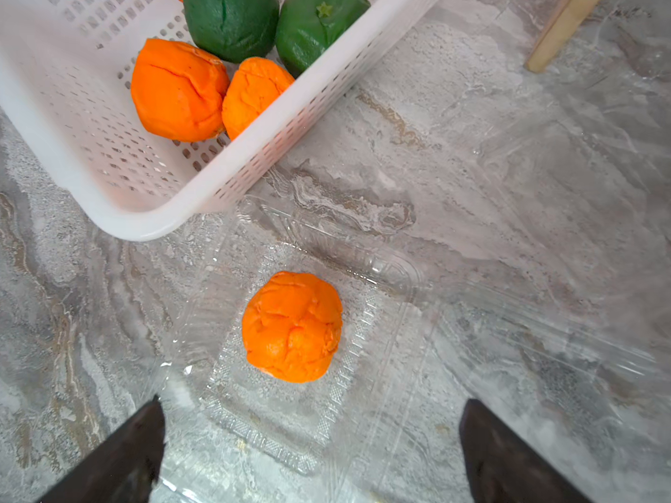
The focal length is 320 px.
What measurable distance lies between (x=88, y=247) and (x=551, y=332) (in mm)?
372

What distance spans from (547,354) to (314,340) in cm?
16.4

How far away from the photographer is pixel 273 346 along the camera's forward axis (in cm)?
18.7

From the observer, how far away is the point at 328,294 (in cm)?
21.3

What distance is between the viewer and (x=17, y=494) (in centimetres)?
23.4

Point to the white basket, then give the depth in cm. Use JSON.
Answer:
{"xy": [128, 222], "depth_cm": 15.3}

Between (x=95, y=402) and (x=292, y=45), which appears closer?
(x=292, y=45)

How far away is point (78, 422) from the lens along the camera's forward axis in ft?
0.790

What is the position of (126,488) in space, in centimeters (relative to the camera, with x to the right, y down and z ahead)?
(-5.5, 5.8, 8.1)

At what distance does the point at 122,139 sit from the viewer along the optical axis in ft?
0.730

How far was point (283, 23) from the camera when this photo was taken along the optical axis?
0.221m

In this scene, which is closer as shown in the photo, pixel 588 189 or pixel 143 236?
pixel 143 236

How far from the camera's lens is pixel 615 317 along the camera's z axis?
23.9 cm

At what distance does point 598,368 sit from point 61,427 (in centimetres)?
39.9

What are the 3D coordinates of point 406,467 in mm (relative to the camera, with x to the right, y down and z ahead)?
(47, 137, 229)

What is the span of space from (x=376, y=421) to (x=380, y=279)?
0.308ft

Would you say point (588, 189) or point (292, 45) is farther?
point (588, 189)

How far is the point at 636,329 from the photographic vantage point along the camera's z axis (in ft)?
0.778

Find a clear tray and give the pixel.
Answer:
(394, 278)
